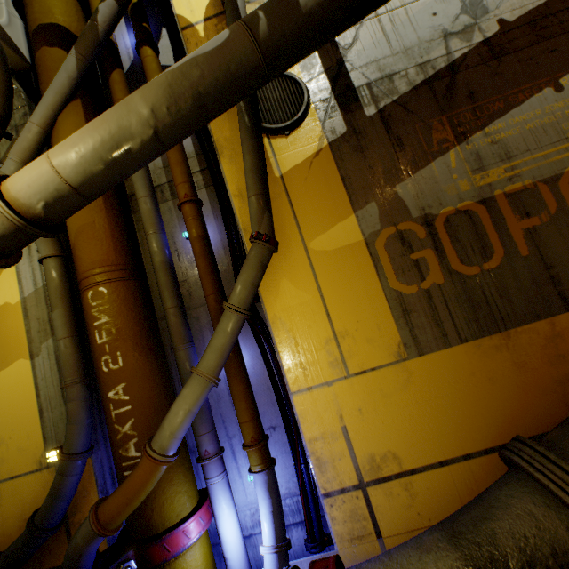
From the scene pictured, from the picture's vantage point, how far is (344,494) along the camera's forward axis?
115 inches

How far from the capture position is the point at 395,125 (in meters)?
3.37

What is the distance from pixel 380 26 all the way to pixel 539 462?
474 cm

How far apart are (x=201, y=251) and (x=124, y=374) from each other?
5.30 feet

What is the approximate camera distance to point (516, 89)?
3256mm

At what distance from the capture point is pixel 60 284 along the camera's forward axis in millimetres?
3352

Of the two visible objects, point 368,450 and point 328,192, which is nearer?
point 368,450

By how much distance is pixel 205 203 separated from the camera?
4012 millimetres

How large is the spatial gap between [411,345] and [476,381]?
0.72 m

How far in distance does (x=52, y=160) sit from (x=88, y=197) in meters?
0.36

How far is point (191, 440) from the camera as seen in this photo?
11.9 ft

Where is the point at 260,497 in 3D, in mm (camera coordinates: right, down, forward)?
(-252, 2275, 3039)

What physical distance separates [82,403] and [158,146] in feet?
9.32

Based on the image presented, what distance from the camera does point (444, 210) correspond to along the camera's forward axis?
3.18 m

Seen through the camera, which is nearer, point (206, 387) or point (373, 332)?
point (206, 387)

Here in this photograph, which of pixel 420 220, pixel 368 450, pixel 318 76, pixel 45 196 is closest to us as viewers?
pixel 45 196

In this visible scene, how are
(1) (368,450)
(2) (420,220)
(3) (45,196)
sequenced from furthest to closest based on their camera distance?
1. (2) (420,220)
2. (1) (368,450)
3. (3) (45,196)

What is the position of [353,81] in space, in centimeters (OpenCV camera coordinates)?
(85, -250, 350)

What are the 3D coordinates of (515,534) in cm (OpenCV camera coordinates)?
(144, 156, 177)

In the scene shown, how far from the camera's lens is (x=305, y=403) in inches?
121

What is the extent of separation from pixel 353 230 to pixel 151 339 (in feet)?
8.84

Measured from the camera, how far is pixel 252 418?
3.18 metres

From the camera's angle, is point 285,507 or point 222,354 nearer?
point 222,354
